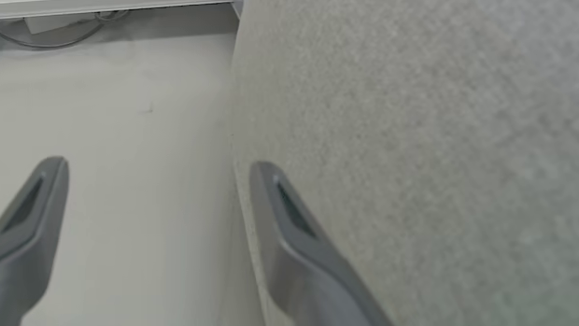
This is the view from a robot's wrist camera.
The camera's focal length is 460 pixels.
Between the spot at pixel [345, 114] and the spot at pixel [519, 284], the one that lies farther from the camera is the spot at pixel [345, 114].
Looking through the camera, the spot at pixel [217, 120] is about 51.9 cm away.
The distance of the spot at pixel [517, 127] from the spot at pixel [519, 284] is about 3.2 cm.
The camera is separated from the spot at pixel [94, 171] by 43.9 cm.
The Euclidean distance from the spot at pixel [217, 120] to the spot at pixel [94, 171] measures 15.1 cm.
